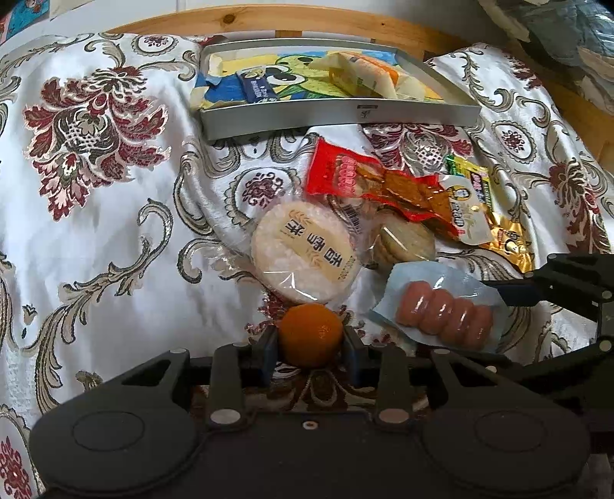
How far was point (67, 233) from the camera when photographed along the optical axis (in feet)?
0.520

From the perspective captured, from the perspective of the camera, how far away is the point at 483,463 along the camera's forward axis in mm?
35

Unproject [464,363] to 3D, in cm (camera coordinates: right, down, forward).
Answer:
(5.4, 3.8, 8.1)

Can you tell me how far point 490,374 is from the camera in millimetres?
71

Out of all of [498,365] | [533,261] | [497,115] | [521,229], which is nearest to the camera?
[498,365]

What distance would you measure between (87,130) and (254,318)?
0.219 metres

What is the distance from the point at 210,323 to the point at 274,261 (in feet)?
0.182

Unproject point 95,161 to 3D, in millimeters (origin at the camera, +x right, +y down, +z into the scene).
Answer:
(-171, -74, 179)

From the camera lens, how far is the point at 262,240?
0.176 meters

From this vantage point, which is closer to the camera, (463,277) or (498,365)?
(498,365)

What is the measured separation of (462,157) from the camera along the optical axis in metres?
0.293

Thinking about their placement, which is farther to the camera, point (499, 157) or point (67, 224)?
point (499, 157)

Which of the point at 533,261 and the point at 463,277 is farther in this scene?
the point at 533,261

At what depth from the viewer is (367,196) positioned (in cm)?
21.9

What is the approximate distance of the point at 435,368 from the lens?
8.1 centimetres

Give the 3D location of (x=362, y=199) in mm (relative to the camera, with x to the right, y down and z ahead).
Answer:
(43, -39, 217)

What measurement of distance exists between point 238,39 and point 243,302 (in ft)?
1.485

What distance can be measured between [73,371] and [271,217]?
0.530 ft

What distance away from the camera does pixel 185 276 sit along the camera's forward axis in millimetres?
183

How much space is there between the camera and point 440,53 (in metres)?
0.462

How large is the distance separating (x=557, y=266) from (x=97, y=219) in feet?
1.061

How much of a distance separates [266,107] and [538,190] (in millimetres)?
330

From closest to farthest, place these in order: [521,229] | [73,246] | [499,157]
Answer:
[73,246]
[521,229]
[499,157]
